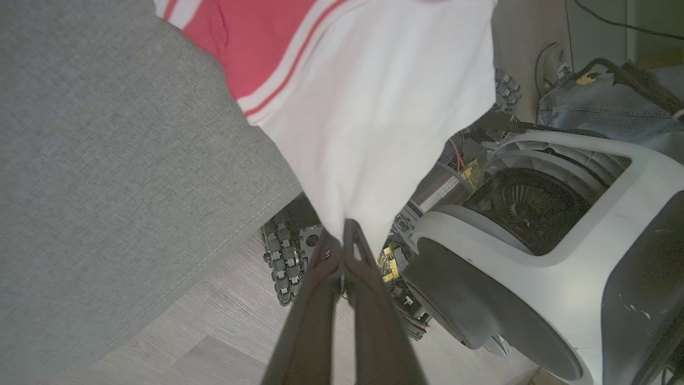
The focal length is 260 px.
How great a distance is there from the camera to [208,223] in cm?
21.2

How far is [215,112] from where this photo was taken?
180 millimetres

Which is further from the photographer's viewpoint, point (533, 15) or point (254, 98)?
point (533, 15)

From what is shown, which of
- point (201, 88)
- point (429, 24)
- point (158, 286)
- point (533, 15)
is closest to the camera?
point (429, 24)

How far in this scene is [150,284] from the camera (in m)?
0.21

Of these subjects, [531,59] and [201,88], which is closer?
[201,88]

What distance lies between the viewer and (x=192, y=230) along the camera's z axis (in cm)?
20.9

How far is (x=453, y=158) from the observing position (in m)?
0.55

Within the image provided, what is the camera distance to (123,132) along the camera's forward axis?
0.529 ft

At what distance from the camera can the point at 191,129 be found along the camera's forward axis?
0.18 m

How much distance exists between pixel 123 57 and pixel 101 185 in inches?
3.25

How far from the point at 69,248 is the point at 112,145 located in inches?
3.25

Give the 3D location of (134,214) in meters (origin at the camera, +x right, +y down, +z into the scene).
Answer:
(-0.149, 0.007, 0.184)

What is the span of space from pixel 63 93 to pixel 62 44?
1.05 inches

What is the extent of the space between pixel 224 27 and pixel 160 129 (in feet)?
0.25

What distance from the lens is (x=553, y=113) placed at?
0.78 meters

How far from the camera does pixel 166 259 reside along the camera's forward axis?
0.685 feet

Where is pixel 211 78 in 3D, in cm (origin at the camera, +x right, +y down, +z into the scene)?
(-8.7, -8.3, 17.1)

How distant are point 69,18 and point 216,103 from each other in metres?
0.08

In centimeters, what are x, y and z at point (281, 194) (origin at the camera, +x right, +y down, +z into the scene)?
(-5.4, -0.9, 23.4)

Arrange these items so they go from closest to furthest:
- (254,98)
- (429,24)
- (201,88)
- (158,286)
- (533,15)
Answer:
1. (429,24)
2. (254,98)
3. (201,88)
4. (158,286)
5. (533,15)

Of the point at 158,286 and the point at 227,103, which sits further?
the point at 158,286
